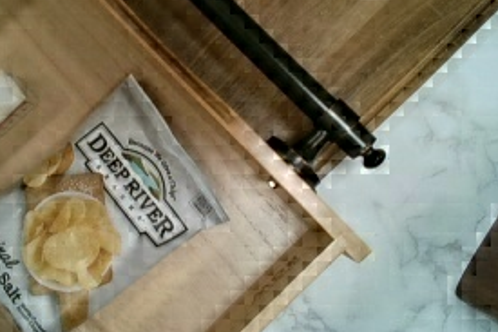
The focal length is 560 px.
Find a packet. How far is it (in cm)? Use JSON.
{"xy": [160, 205], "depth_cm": 39.9}
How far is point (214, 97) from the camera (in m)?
0.357
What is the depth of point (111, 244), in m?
0.393
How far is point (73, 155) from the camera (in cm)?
40.8
